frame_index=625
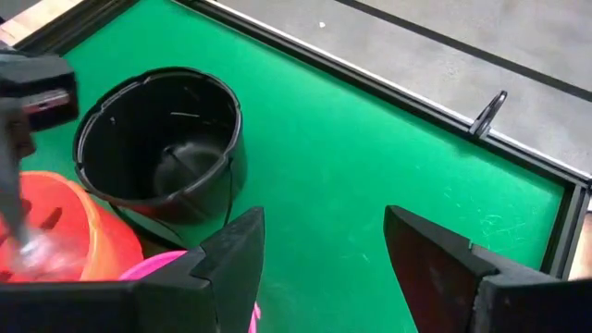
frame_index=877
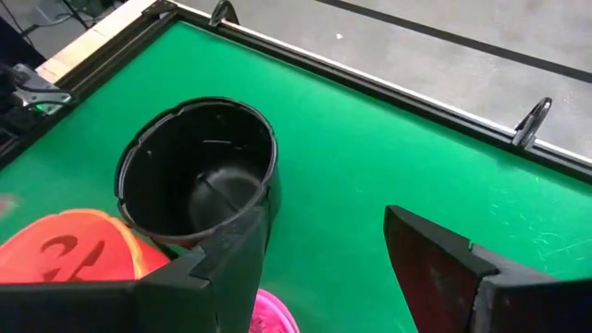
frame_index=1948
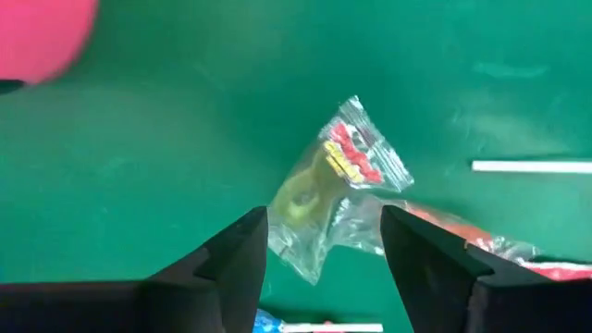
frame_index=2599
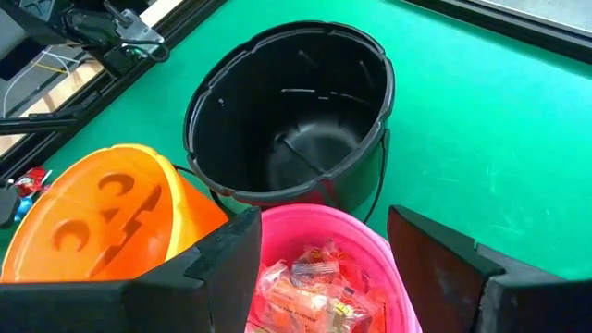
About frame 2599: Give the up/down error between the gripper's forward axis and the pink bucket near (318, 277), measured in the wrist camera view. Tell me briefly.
10.2 centimeters down.
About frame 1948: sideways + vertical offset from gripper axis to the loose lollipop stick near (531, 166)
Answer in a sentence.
You'd go 8.3 centimeters to the right and 1.4 centimeters up.
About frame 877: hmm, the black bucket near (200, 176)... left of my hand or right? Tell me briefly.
From what I can see, left.
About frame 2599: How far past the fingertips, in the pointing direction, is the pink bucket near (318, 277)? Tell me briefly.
Approximately 8.8 centimeters.
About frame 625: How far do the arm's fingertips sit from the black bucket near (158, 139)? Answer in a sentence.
It's 38.4 centimeters.
